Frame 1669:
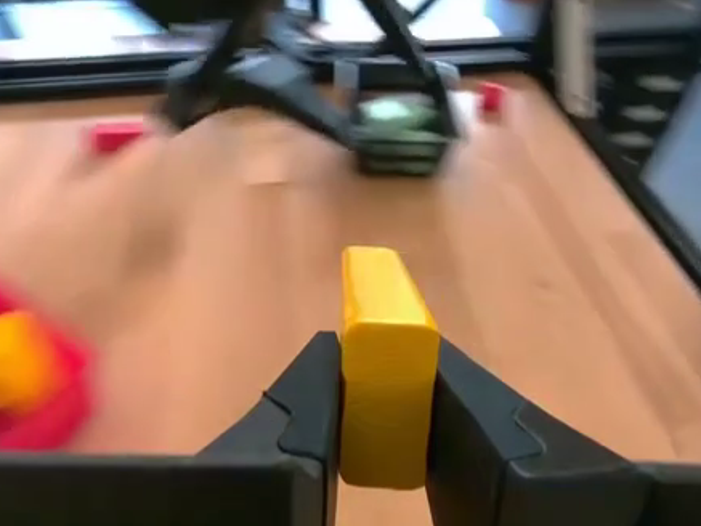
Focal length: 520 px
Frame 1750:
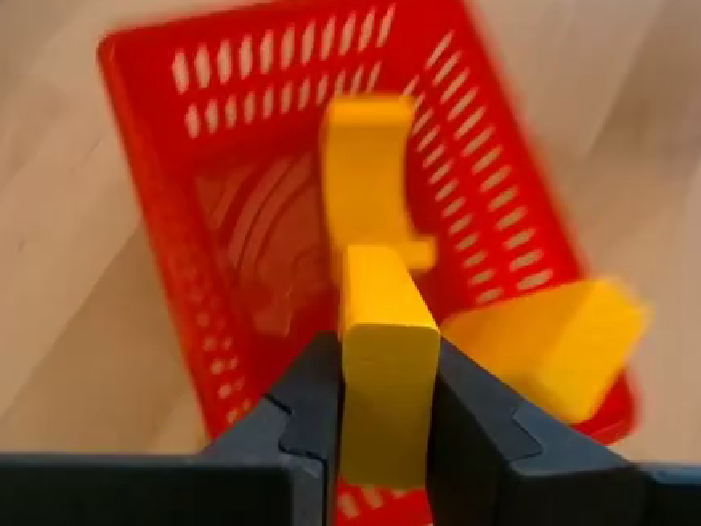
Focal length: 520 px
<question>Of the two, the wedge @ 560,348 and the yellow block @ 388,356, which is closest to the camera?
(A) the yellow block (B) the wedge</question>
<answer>A</answer>
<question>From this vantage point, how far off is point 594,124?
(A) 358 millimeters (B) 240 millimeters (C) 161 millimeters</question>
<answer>B</answer>
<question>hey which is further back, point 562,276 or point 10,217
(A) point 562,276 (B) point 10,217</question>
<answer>B</answer>
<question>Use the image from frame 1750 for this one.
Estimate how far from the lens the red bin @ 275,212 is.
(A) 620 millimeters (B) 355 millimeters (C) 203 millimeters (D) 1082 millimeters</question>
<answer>C</answer>
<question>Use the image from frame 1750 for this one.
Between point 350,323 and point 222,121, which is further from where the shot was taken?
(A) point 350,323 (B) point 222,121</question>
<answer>B</answer>
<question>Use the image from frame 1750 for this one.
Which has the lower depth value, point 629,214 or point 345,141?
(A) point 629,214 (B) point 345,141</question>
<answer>B</answer>
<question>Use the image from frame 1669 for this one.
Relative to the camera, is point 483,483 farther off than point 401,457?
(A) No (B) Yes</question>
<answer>A</answer>
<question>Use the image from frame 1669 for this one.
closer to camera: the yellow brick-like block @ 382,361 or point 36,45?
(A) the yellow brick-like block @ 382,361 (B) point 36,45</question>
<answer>A</answer>
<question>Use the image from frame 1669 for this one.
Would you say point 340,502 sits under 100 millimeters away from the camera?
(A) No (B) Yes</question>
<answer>A</answer>
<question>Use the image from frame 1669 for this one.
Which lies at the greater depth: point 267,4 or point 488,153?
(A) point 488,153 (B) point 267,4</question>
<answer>A</answer>
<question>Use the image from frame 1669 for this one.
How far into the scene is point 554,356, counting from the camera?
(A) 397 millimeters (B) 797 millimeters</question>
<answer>A</answer>
